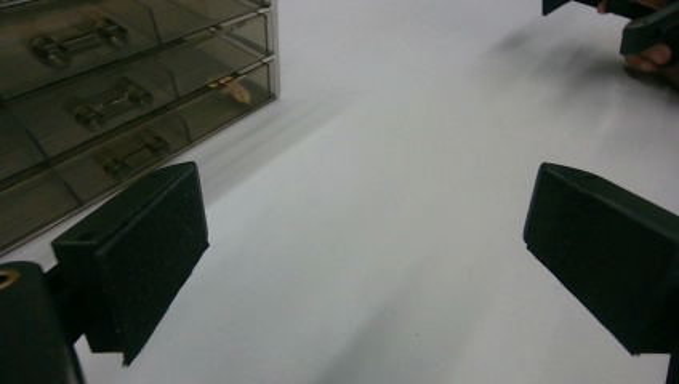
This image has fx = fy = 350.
The distance from the camera to the box at (120, 96) comes out to 6.9 inches.
The depth of pixel (127, 308) is 2.5 inches.
Measured from the camera, the farther of pixel (383, 20) and pixel (284, 276) is pixel (383, 20).
The distance from the camera to pixel (199, 47) is 7.8 inches.
Between pixel (630, 220) and pixel (542, 18), the more distant from the lens is pixel (542, 18).
Pixel (442, 218) is at a depth of 8.5 inches.
